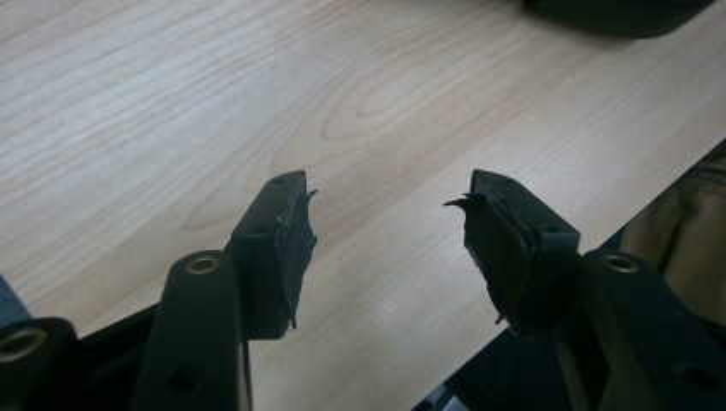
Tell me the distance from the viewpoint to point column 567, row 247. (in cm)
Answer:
7.6
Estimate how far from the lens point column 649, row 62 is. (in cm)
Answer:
21.2
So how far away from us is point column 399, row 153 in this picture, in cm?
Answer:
18.4
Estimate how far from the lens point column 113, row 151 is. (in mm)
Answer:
164
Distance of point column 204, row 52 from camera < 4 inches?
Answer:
no
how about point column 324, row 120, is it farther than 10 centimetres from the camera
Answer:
yes
